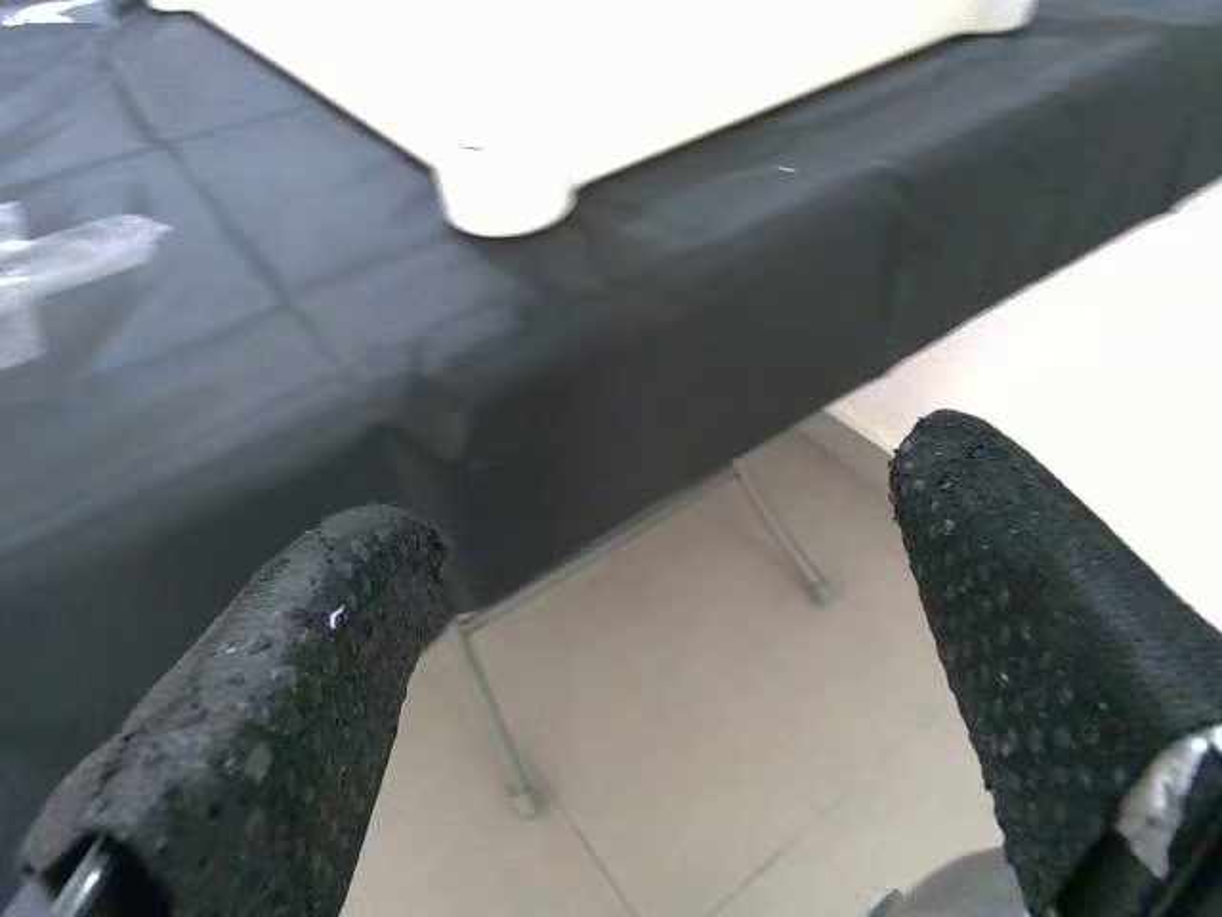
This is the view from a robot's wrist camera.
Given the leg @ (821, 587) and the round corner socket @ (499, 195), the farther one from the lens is the leg.
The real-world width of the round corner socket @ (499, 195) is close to three centimetres.
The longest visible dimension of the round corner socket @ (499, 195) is six centimetres.
